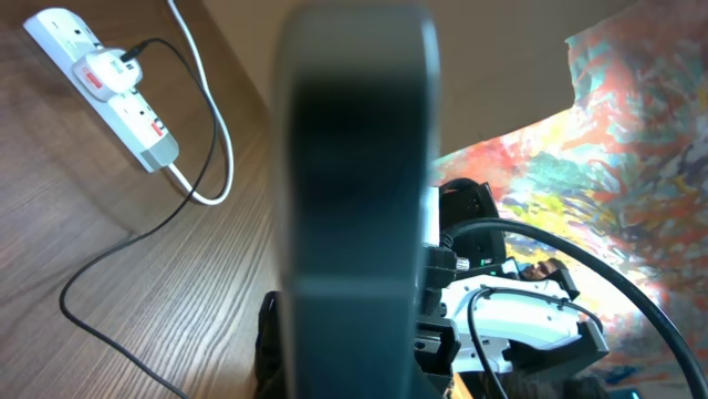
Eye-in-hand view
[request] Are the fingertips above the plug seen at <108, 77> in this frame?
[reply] No.
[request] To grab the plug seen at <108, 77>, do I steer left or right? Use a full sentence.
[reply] In the photo, the plug seen at <108, 77> is found to the left of the gripper.
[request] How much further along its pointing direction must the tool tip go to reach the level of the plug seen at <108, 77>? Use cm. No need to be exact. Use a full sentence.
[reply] The approach depth from the fingertips to the plug seen at <108, 77> is about 35 cm.
